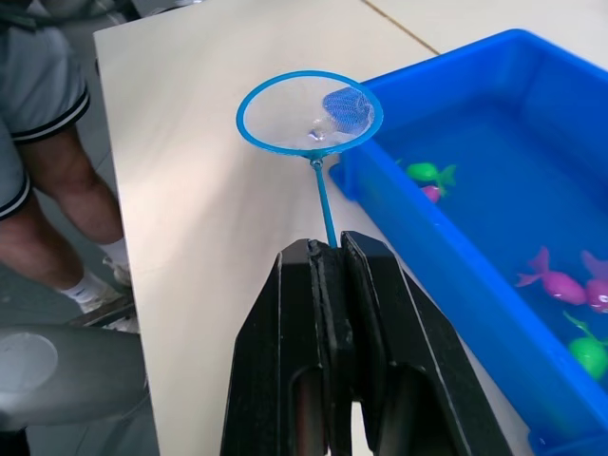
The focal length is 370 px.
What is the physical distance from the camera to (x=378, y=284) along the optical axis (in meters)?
0.07

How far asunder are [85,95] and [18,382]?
0.59 meters

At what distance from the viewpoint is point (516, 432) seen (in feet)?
0.66

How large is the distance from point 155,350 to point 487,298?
0.697 ft

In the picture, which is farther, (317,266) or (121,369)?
(121,369)

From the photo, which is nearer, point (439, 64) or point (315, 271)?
point (315, 271)

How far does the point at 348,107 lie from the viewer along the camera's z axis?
19.7 cm

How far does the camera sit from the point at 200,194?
347 millimetres

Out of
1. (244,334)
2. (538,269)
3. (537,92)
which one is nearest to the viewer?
(244,334)

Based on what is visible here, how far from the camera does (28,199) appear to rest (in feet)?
2.38

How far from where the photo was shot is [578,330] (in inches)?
8.62

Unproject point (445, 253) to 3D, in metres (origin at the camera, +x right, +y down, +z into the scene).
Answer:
(0.080, 0.016, 0.210)

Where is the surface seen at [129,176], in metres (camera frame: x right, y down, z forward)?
(-0.173, -0.048, 0.372)

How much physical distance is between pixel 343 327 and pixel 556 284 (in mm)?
226

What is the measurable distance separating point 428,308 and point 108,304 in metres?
1.05

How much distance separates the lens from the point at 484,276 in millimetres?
187

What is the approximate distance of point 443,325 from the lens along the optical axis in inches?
2.53

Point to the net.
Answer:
(322, 195)
